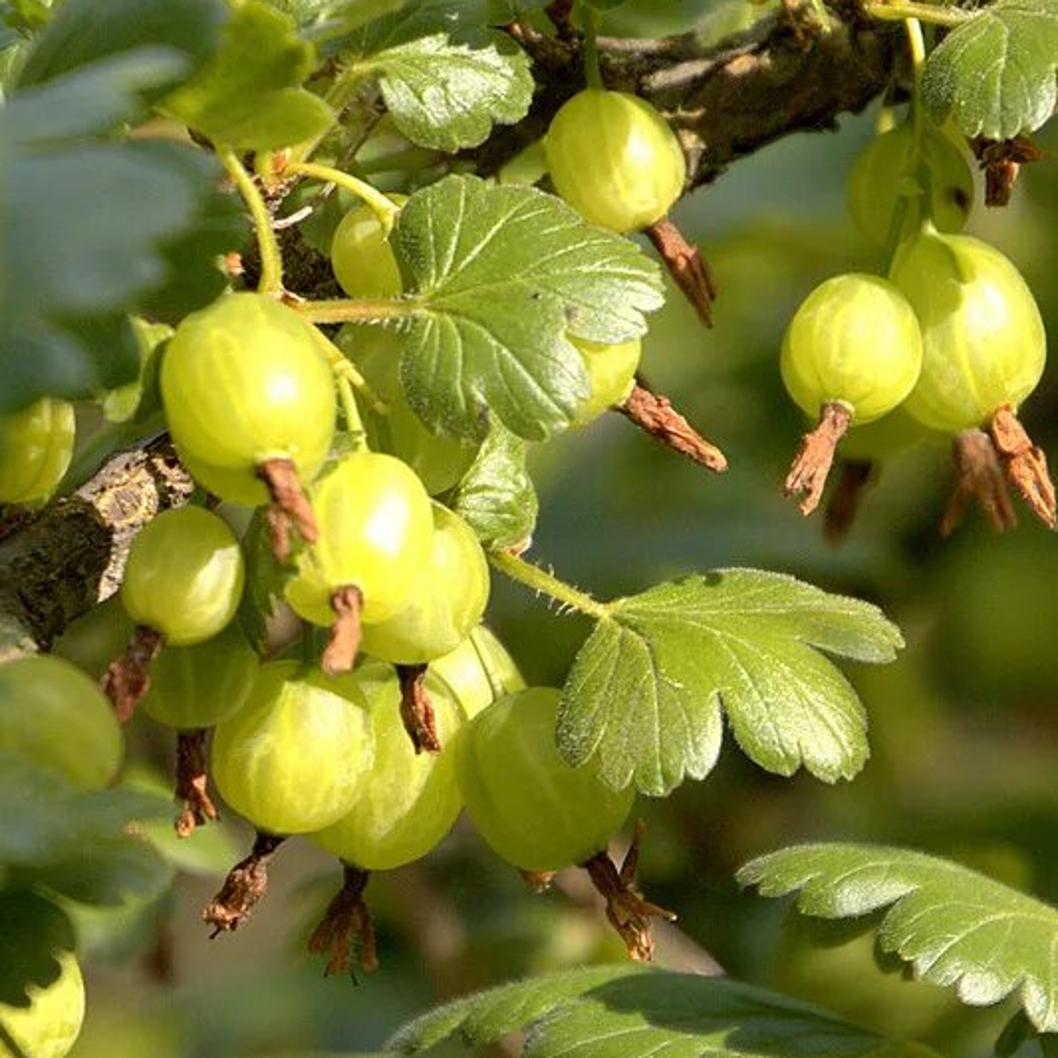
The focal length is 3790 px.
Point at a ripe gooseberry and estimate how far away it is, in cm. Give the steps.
Pixel: (247, 396)
Endpoints: (243, 296), (251, 503)
Apparent span = sqrt((251 - 243)^2 + (503 - 296)^2) = 207 px
True span: about 1.6 cm
Distance from the camera = focal length * true span / apparent span = 3790 * 1.6 / 207 = 29.3 cm
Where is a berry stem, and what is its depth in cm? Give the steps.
Pixel: (259, 225)
Endpoints: (225, 147), (282, 292)
Apparent span = sqrt((282 - 225)^2 + (292 - 147)^2) = 156 px
True span: about 1.3 cm
Distance from the camera = focal length * true span / apparent span = 3790 * 1.3 / 156 = 31.6 cm
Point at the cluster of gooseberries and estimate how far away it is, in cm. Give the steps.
Pixel: (920, 338)
Endpoints: (906, 120), (949, 525)
Apparent span = sqrt((949 - 906)^2 + (525 - 120)^2) = 407 px
True span: about 3.7 cm
Distance from the camera = focal length * true span / apparent span = 3790 * 3.7 / 407 = 34.5 cm
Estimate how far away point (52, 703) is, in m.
0.303
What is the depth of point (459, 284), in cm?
31.4
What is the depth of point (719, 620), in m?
0.335
